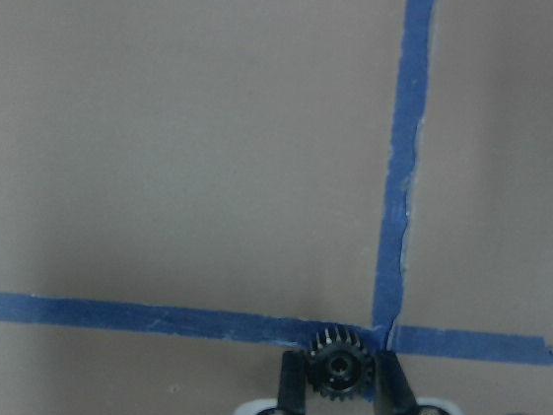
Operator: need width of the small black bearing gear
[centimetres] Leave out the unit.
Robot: 2.1
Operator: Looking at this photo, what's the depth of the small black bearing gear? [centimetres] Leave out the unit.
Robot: 15.1
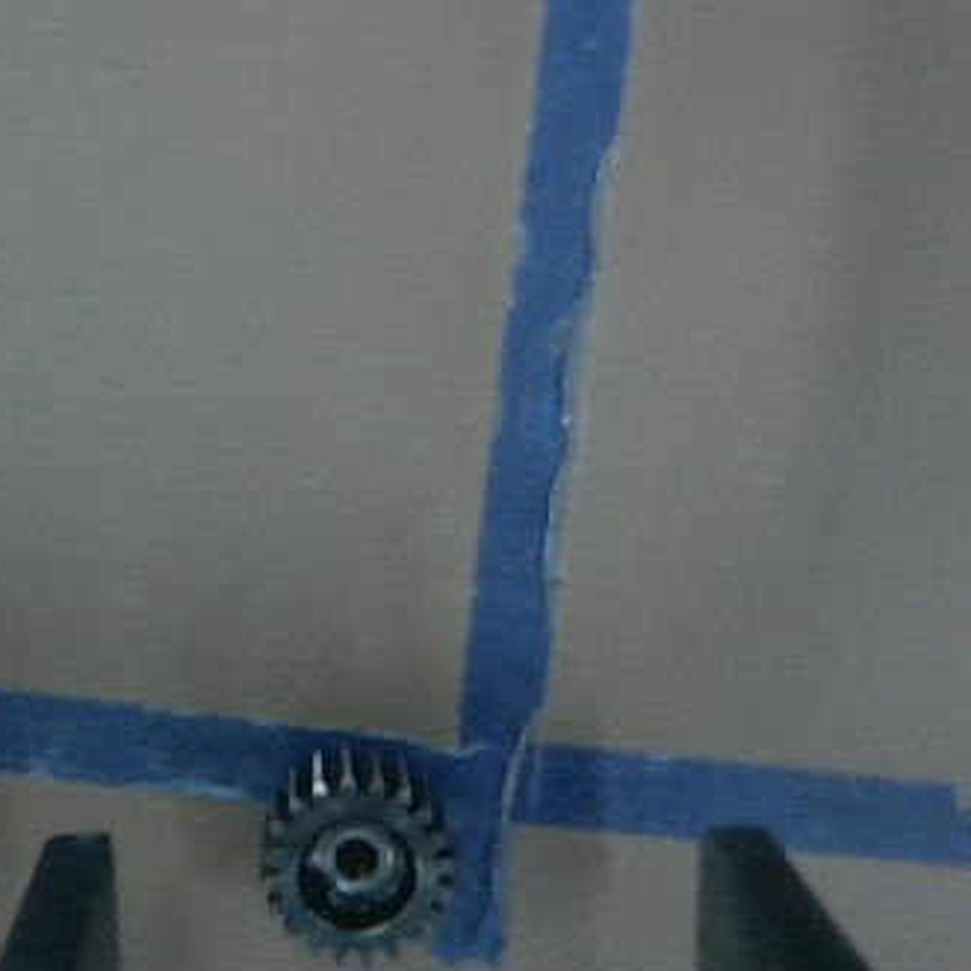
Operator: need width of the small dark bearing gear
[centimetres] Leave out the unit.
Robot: 2.1
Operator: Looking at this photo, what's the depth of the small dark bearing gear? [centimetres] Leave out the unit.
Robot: 15.7
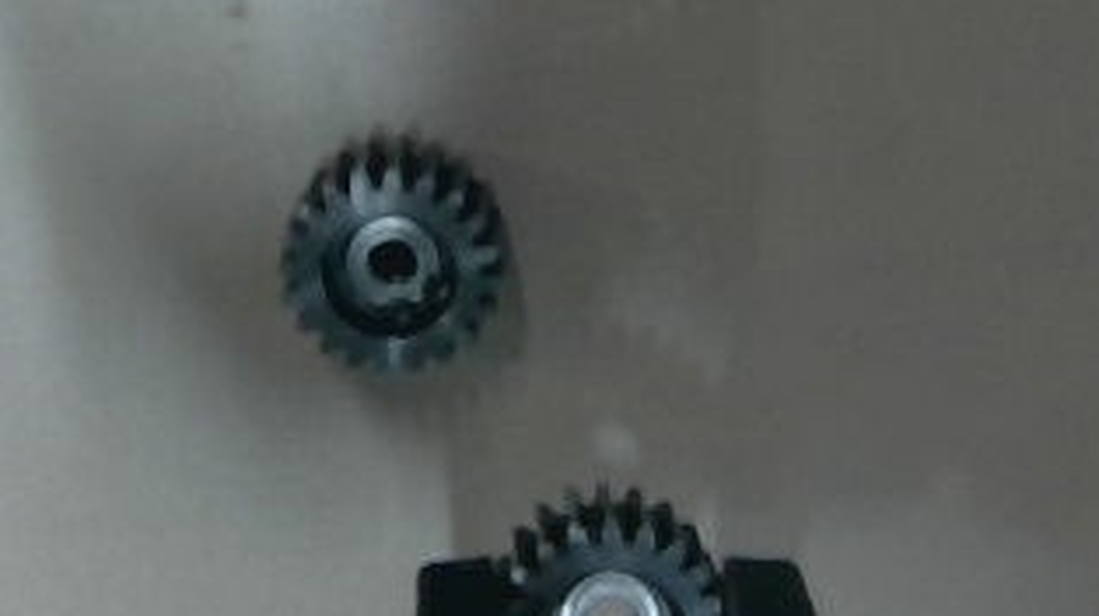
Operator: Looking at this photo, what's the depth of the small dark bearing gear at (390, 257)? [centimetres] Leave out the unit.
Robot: 16.3
